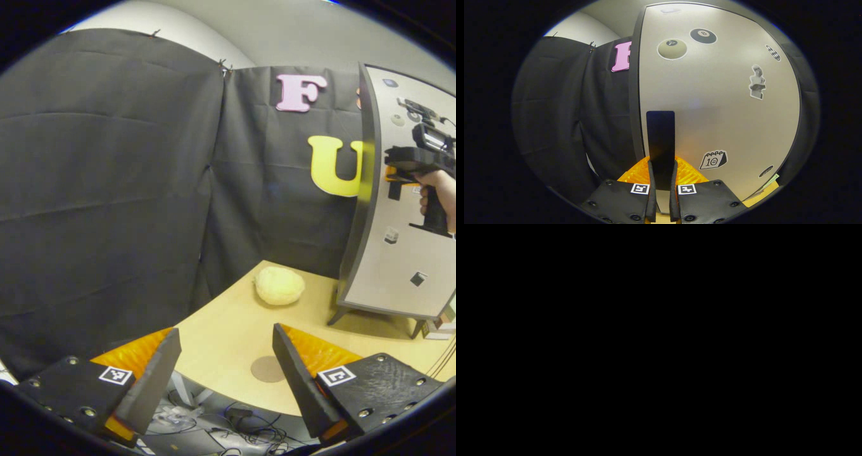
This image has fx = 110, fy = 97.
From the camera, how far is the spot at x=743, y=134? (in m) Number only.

0.118

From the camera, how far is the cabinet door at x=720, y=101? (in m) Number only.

0.124

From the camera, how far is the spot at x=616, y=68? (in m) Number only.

0.792

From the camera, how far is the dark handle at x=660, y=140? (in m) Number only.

0.111

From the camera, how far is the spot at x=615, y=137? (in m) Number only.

0.791

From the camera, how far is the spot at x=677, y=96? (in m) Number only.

0.137

